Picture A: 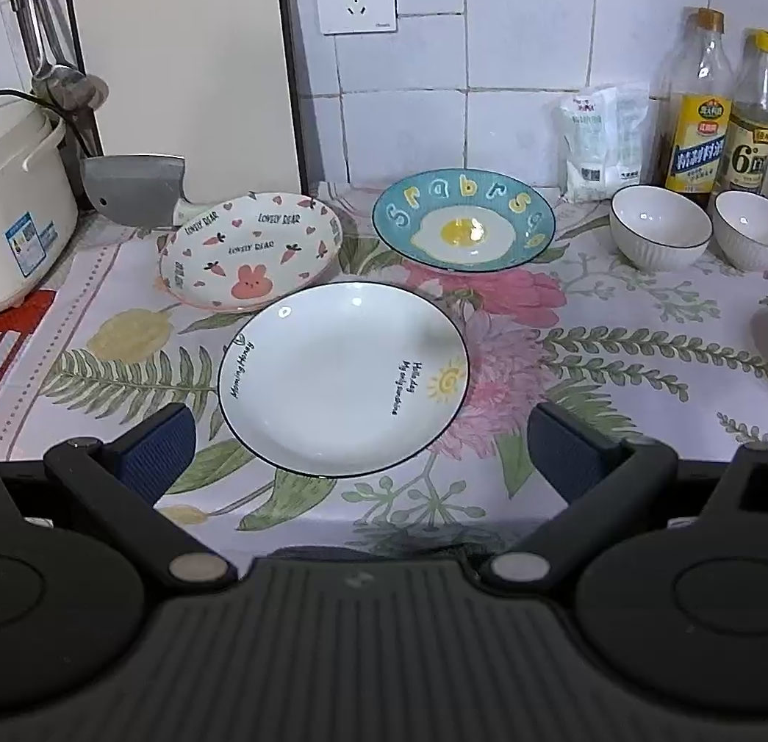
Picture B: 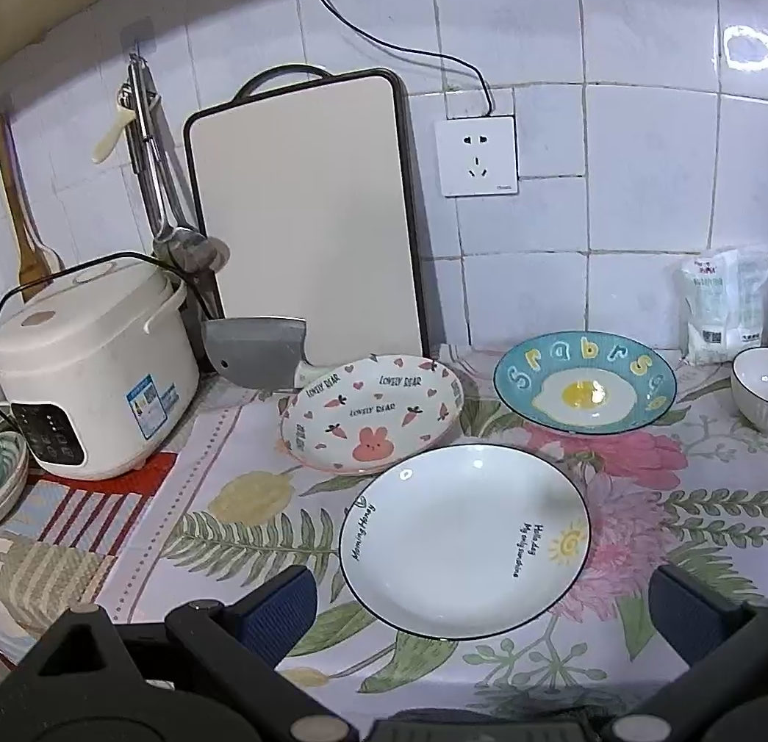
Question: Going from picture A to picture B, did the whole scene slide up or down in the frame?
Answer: Down

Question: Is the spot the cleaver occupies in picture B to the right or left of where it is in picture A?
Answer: Right

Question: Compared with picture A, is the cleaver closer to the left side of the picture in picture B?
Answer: No

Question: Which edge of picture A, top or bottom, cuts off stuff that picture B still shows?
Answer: Top

